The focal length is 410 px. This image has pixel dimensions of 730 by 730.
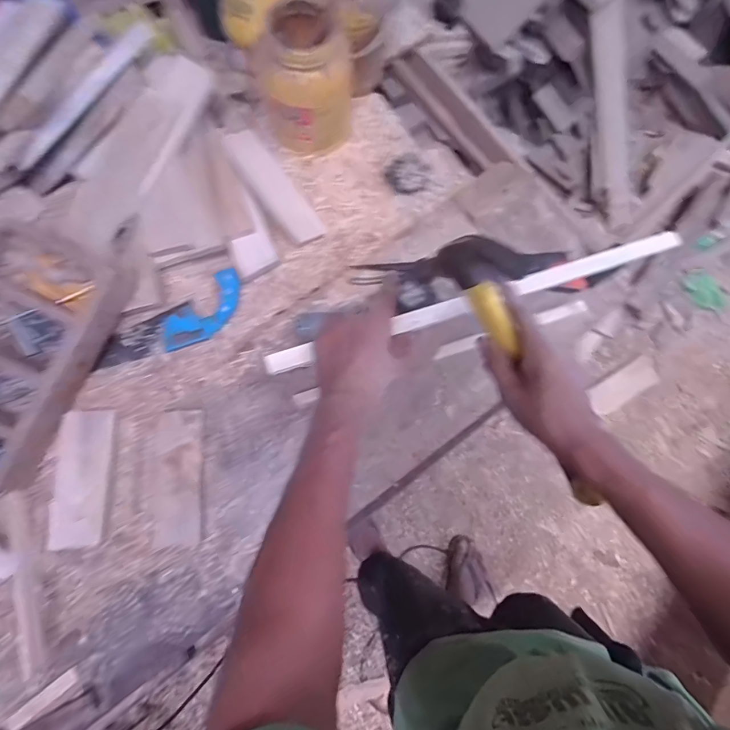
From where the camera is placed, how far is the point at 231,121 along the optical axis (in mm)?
768

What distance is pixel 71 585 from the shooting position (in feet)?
1.99

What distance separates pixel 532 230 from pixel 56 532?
3.133 feet

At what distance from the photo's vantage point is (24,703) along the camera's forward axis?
0.55 meters

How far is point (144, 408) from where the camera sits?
684mm

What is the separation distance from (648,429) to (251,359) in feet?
4.72

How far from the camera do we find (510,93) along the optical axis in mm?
1403

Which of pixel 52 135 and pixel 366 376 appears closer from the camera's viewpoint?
pixel 366 376

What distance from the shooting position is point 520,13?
1.11 meters

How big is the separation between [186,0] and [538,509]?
1648 mm

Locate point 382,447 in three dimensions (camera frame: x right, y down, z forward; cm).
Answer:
(2.9, 13.7, 67.2)

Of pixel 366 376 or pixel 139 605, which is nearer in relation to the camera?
pixel 366 376

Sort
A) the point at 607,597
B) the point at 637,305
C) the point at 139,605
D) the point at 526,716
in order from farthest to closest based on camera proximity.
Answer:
1. the point at 637,305
2. the point at 607,597
3. the point at 139,605
4. the point at 526,716

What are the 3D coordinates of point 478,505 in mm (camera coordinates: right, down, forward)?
(387, 481, 1397)

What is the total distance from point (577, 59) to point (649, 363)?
3.329 ft

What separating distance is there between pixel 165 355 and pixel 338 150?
0.51 metres

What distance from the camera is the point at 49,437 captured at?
0.65 metres

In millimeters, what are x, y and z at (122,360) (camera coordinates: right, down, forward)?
(-413, -7, 694)

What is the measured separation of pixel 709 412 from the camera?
1480 mm

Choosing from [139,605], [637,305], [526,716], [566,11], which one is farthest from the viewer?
[637,305]

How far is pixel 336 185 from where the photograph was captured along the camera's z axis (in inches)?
31.33

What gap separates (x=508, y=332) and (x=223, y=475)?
499mm

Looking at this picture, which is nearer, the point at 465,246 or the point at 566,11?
the point at 465,246
